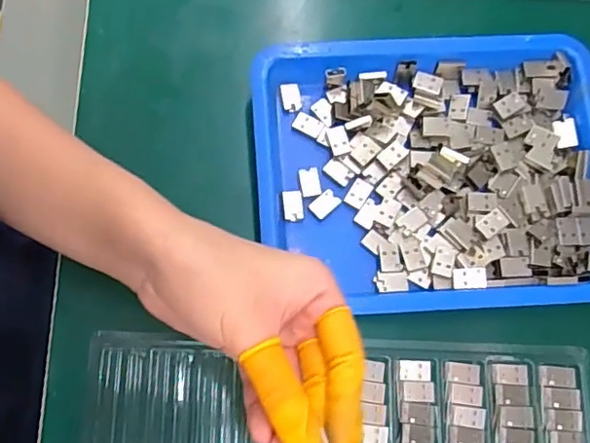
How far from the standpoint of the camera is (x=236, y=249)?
0.255 m

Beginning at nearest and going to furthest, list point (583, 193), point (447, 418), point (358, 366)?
point (358, 366), point (447, 418), point (583, 193)

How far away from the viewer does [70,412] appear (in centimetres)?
30.4

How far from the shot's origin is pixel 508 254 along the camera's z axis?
1.147ft

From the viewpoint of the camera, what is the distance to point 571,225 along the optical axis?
1.161 feet

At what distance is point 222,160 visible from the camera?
0.394 metres

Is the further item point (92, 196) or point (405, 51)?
point (405, 51)

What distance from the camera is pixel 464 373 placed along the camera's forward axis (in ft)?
1.086

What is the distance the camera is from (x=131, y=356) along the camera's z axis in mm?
319

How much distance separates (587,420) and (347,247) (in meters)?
0.171

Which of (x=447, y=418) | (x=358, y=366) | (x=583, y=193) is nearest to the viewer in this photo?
(x=358, y=366)

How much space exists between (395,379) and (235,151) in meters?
0.185

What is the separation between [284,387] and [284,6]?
0.283 meters

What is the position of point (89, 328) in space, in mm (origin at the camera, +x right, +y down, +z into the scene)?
(-123, 64, 323)

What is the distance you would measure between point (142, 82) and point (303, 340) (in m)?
0.212

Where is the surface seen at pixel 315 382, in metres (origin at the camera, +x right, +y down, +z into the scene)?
(0.010, 0.075, 0.256)

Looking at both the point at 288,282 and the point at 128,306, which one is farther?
the point at 128,306

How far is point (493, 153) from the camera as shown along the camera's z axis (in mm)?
367

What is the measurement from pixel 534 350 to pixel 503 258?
5.8 centimetres

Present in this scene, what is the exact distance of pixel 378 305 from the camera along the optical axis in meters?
0.321

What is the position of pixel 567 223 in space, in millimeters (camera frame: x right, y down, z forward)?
(163, 3, 354)

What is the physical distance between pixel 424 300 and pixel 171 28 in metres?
0.243

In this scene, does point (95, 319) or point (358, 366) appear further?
point (95, 319)
